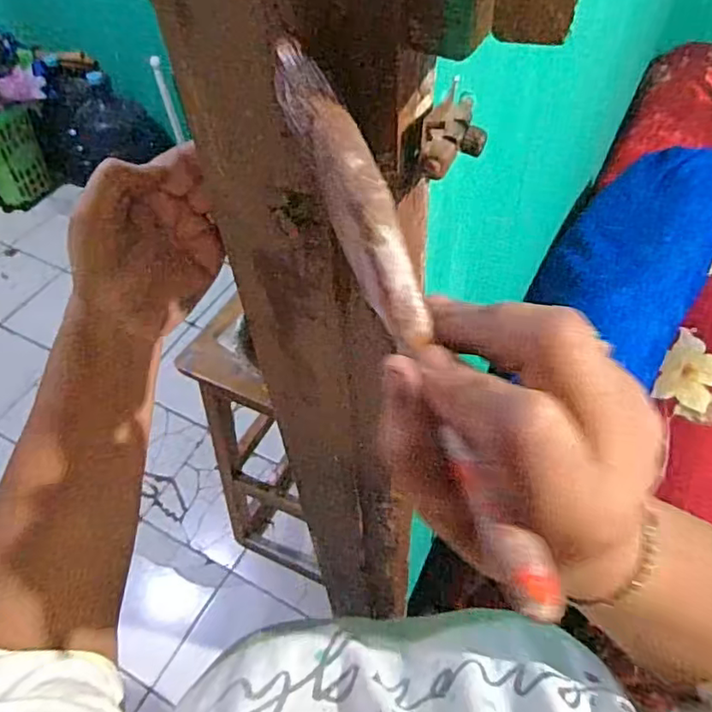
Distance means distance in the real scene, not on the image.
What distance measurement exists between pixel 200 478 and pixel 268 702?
1.454 metres

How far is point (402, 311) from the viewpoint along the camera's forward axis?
0.192 meters

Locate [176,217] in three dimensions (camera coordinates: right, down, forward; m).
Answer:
(-0.108, -0.084, 0.353)

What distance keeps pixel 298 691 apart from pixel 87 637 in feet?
0.458

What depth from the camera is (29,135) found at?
7.975 feet

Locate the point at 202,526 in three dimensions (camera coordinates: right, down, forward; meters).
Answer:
(-0.423, 0.470, 1.607)

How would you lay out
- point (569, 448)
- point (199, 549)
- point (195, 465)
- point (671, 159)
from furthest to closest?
point (195, 465)
point (199, 549)
point (671, 159)
point (569, 448)

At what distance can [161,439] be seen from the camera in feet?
5.723

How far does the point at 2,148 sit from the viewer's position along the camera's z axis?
2340 millimetres

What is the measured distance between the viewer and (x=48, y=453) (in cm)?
33.6

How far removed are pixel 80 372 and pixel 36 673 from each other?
165mm

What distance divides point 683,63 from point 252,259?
5.718 ft

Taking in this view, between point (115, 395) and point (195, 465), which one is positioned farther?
point (195, 465)

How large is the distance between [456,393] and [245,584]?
1519 mm

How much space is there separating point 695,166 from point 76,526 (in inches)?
45.78

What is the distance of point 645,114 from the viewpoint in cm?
146.7

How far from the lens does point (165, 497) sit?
65.85 inches

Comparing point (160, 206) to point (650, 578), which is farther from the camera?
point (160, 206)

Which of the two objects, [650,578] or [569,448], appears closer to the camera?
[569,448]

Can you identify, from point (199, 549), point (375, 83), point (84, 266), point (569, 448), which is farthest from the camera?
point (199, 549)

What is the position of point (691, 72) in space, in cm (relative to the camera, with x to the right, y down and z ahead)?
(89.3, -75.6, 155.6)

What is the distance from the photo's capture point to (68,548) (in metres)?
0.337

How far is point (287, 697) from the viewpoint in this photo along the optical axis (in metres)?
0.316
